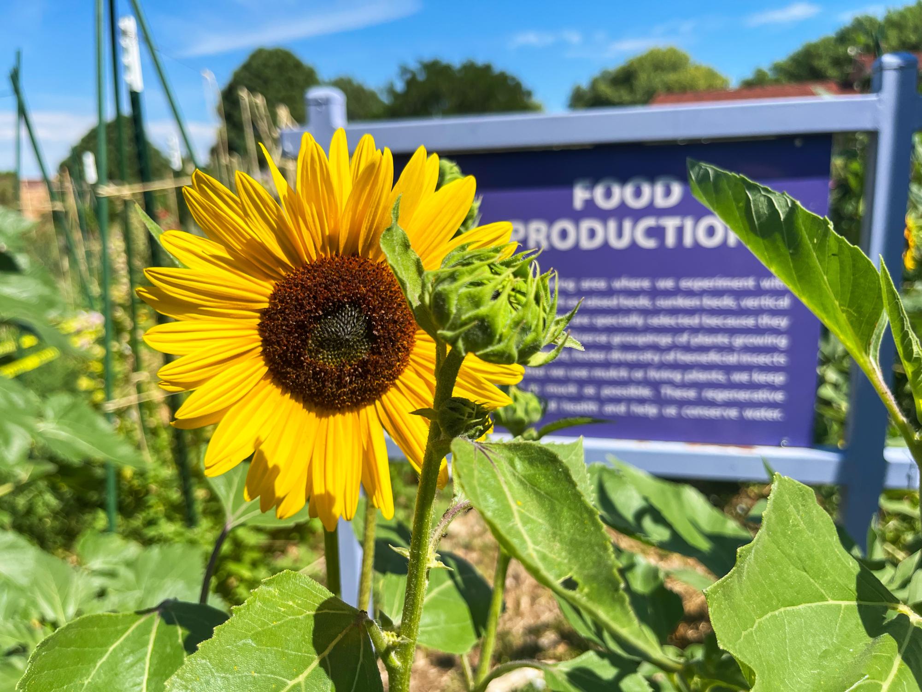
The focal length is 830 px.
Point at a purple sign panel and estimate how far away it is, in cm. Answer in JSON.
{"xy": [666, 289], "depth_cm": 159.5}
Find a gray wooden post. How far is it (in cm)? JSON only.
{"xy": [889, 248], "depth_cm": 142.6}
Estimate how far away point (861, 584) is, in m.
0.68
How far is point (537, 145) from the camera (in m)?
1.55
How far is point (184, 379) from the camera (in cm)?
73.7
